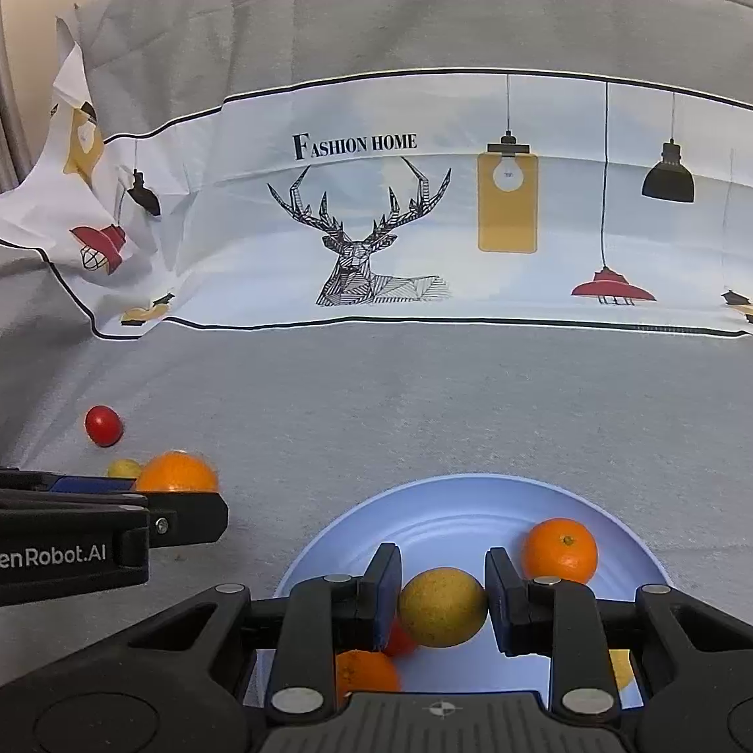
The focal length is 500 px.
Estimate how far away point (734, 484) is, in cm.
28.9
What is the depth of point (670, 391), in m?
0.347
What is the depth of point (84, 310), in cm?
38.9
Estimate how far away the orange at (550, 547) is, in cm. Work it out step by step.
True size ~ 3.7 cm
Edge pixels: (524, 545), (597, 553)
Size in pixels = sqrt((597 - 524)**2 + (553 - 545)**2) = 73 px
Depth = focal length * true size / size in pixels = 500 * 3.7 / 73 = 25.3 cm
